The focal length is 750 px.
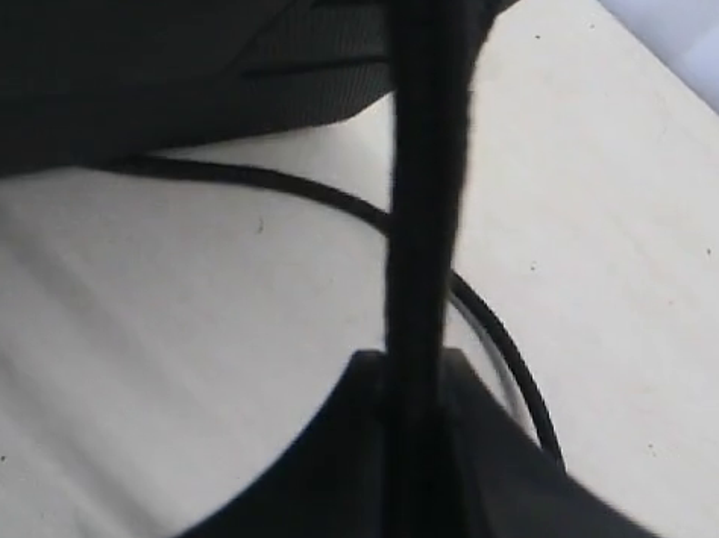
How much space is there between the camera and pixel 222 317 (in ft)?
0.748

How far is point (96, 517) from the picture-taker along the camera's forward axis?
7.37 inches

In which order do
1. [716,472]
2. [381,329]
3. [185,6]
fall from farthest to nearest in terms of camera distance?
[716,472], [381,329], [185,6]

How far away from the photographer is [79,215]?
0.726 feet

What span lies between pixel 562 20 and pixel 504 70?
3.47 inches

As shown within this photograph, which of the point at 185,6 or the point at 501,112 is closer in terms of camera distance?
the point at 185,6

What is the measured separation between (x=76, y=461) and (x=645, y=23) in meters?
0.420

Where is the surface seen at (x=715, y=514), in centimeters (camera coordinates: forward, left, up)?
(29.0, -13.6, -9.4)

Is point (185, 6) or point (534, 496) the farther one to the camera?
point (185, 6)

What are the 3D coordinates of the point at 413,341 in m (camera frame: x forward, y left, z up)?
(0.094, -0.007, -0.009)

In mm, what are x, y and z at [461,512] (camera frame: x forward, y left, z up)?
(72, -10, -23)

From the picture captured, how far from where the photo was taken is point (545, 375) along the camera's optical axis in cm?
28.2

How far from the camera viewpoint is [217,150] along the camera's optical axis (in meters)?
0.256

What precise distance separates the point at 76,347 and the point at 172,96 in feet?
0.234

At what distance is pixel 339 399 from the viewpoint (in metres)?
0.098

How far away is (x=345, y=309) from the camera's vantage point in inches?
9.89

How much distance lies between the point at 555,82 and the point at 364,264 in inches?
7.50

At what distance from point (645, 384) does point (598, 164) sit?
0.119 metres

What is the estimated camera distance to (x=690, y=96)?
0.466 metres

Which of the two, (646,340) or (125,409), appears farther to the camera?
(646,340)

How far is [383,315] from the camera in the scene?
0.256 m

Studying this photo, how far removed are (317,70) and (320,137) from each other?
0.233 ft

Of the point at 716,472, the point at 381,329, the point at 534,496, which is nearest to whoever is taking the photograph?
the point at 534,496
